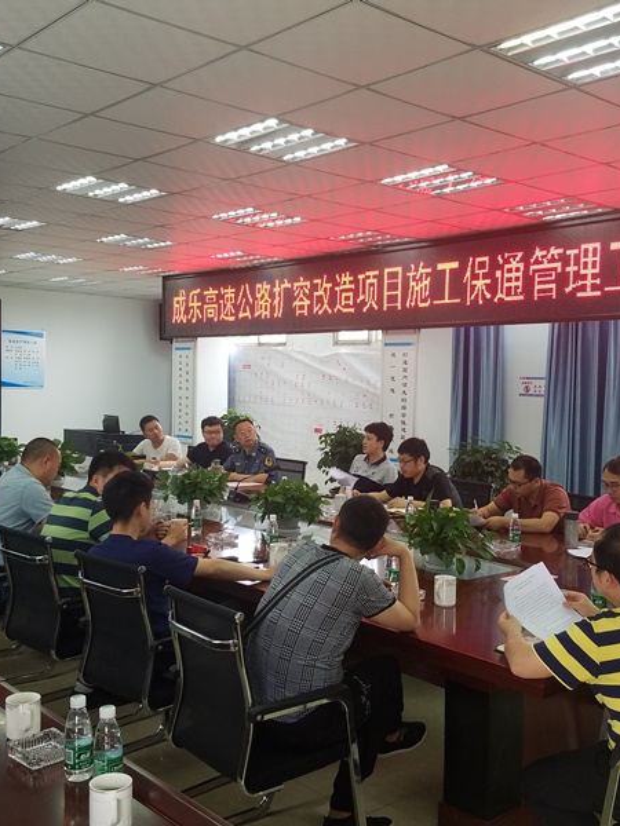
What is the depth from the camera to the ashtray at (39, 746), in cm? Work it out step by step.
Opposite edges: (8, 756), (64, 738)
True size across the line of sight ~ 13.4 cm
Size in pixels = sqrt((64 - 8)**2 + (756 - 738)**2) = 59 px
Focal length ~ 830 px
Depth = focal length * true size / size in pixels = 830 * 13.4 / 59 = 188.5 cm
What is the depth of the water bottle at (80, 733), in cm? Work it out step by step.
Opposite edges: (78, 693), (78, 782)
True size across the line of sight ~ 20.3 cm
Size in pixels = 782 - 693 = 89 px
Depth = focal length * true size / size in pixels = 830 * 20.3 / 89 = 189.3 cm
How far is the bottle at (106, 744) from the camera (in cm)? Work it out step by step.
Opposite edges: (108, 704), (108, 772)
True size across the line of sight ~ 15.1 cm
Size in pixels = 772 - 704 = 68 px
Depth = focal length * true size / size in pixels = 830 * 15.1 / 68 = 184.3 cm
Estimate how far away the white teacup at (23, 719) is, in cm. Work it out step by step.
Opposite edges: (23, 691), (23, 738)
True size across the line of sight ~ 11.7 cm
Size in pixels = 738 - 691 = 47 px
Depth = focal length * true size / size in pixels = 830 * 11.7 / 47 = 206.6 cm
